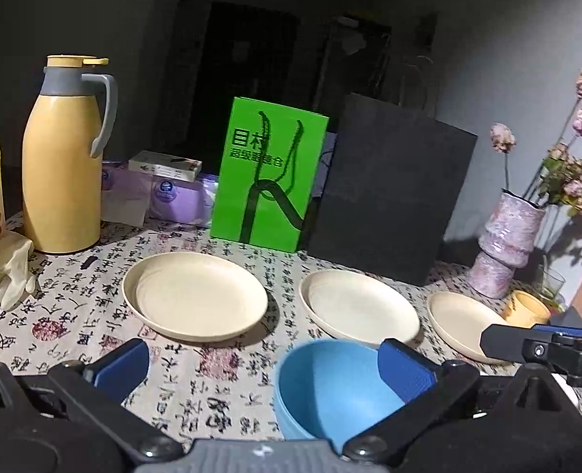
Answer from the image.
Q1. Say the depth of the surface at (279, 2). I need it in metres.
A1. 3.568 m.

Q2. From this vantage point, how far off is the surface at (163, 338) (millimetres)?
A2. 411 mm.

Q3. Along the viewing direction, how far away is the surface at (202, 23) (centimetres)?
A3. 359.3 cm.

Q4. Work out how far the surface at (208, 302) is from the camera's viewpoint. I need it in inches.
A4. 19.8 in.

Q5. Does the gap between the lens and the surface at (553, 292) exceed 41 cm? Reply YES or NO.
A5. YES.

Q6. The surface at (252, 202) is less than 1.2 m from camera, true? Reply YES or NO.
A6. YES.

